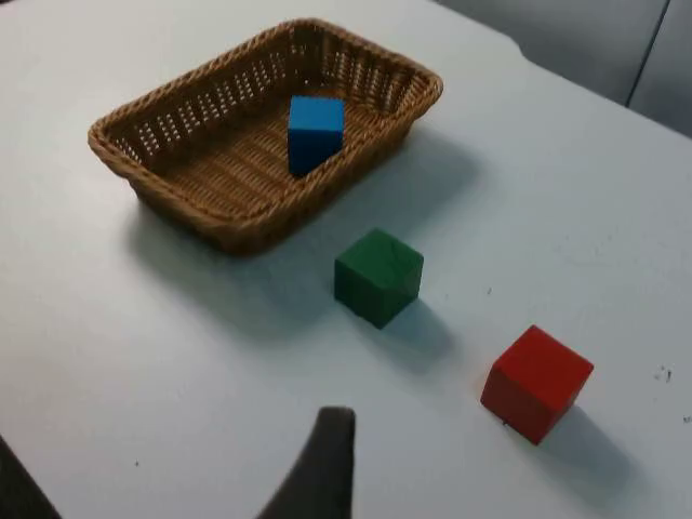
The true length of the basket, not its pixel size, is 296 millimetres.
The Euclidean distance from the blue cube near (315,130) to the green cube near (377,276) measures 169 millimetres.
